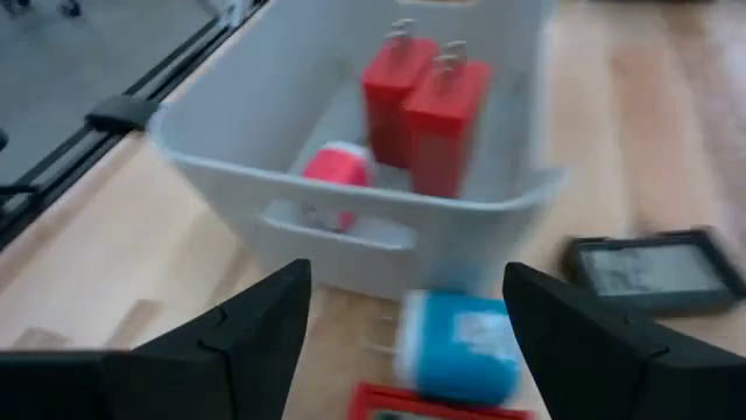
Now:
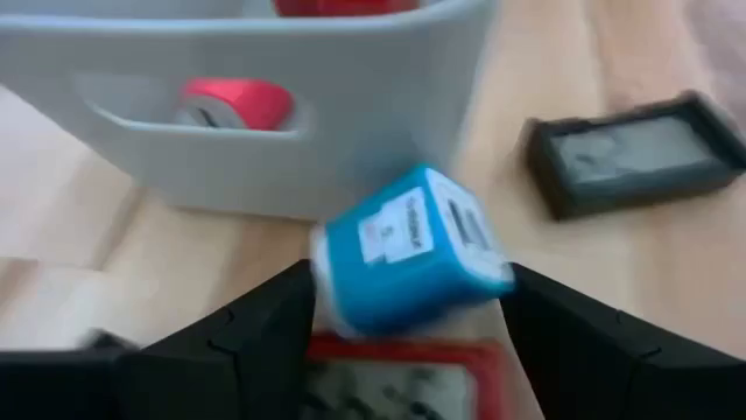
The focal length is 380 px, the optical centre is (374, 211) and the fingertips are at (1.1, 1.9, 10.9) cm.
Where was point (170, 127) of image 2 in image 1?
[309, 231]
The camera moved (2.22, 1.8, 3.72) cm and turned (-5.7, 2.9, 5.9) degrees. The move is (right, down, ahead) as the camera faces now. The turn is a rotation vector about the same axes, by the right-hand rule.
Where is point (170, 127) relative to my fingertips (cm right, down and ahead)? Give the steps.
In image 1: (309, 231)
Lens distortion: small
With the camera's turn undone = (309, 231) rotated by (5.7, -2.9, -5.9) degrees = (290, 201)
Disparity in x = 290 - 170 = 120 px
Pixels from centre = 290 - 374 = -84 px
Depth = (focal length * move right - pixels from centre * move ahead) / disparity = (380 * 2.22 - (-84) * 3.72) / 120 = (843.6 - (-312.48)) / 120 = 1156.08 / 120 = 9.6 cm
Right of the camera = (x - centre x) * depth / focal length = (170 - 374) * 9.6 / 380 = -5.2 cm
Down from the camera = (y - centre y) * depth / focal length = (127 - 211) * 9.6 / 380 = -2.1 cm
Offset = (right, down, depth) - fingertips = (-5.2, -2.1, 9.6) - (1.1, 1.9, 10.9) = (-6.3, -4.0, -1.3) cm
Would closing now pinch that exact spot? no
